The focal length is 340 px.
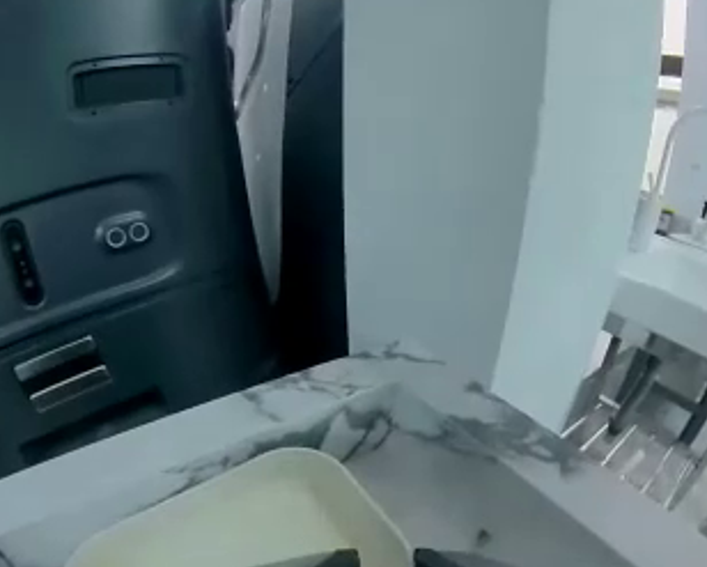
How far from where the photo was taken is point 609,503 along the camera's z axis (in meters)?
0.08

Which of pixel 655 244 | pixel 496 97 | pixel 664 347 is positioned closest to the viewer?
pixel 496 97

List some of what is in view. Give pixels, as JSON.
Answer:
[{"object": "cream tray", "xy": [214, 558]}, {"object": "dark machine", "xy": [33, 157]}]

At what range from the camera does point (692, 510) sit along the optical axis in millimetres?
456

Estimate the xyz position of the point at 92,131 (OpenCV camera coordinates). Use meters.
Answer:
(-0.270, -0.172, 0.327)

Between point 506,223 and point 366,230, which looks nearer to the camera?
point 506,223

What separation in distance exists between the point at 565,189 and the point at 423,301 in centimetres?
14.3

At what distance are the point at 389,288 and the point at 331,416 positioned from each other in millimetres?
215

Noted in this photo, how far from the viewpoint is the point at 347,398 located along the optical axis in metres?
0.14

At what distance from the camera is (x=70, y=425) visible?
36.8cm

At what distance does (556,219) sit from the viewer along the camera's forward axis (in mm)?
225

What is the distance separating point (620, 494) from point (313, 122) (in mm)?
605

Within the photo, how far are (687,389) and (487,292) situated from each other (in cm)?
92.2

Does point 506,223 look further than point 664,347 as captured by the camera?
No

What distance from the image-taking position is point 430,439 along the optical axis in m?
0.13

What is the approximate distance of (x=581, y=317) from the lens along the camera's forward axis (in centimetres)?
29.8

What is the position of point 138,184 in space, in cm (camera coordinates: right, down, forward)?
(-23.7, -11.9, 36.8)

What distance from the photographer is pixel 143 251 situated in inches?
15.18
